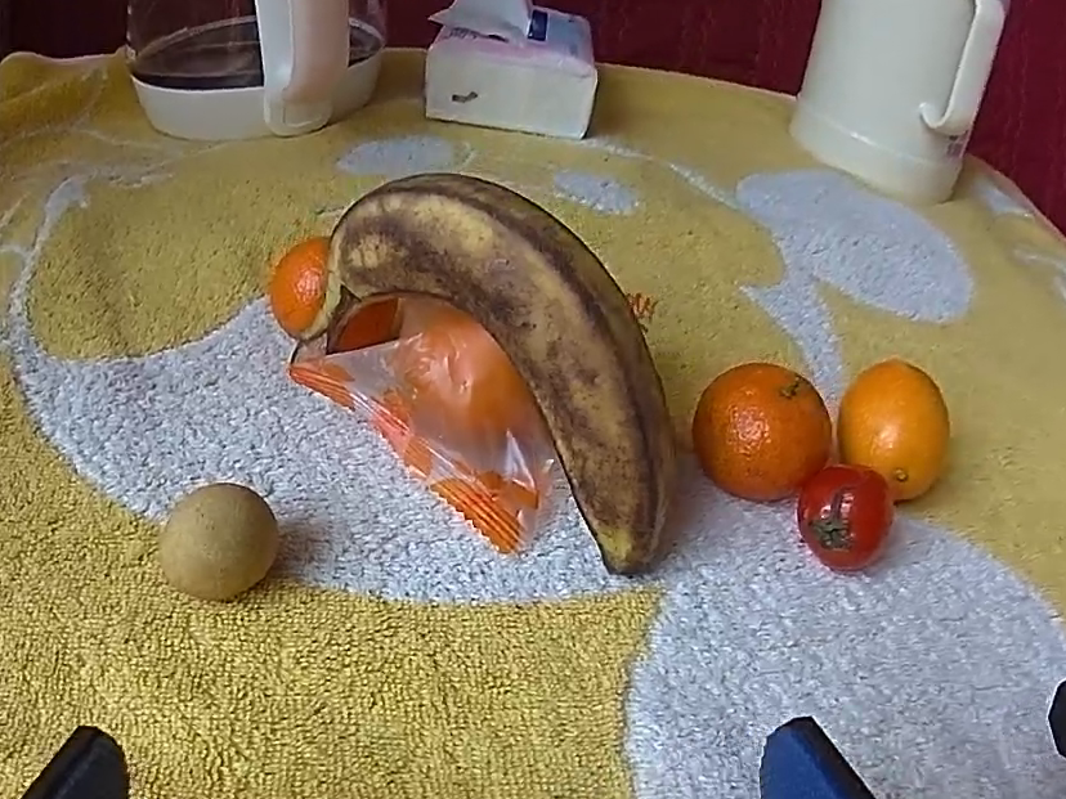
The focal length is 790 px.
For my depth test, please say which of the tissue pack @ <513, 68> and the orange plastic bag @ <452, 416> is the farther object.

The tissue pack

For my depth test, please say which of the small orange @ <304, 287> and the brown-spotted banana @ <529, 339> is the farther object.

The small orange

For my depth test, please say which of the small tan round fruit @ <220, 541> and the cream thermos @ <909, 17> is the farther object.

The cream thermos

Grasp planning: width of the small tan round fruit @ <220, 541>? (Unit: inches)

1.2 in

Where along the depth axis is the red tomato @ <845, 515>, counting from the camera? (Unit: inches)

7.4 in

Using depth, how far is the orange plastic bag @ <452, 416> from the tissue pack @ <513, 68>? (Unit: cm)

28.3 cm

